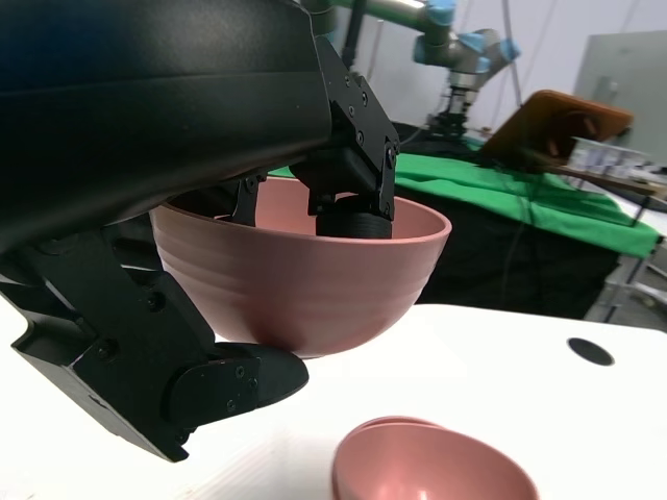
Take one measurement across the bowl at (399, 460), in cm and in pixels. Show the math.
True size ≈ 11.7 cm
Edges: (335, 460), (511, 460)
Size in the image = 511 - 335 = 176 px
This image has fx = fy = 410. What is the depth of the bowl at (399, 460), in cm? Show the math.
Depth = focal length · true size / size in the image = 410 · 11.7 / 176 = 27.3 cm
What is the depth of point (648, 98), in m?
1.298
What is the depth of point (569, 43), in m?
2.102
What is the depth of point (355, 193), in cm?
13.0
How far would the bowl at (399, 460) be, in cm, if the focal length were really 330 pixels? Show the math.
Depth = focal length · true size / size in the image = 330 · 11.7 / 176 = 21.9 cm
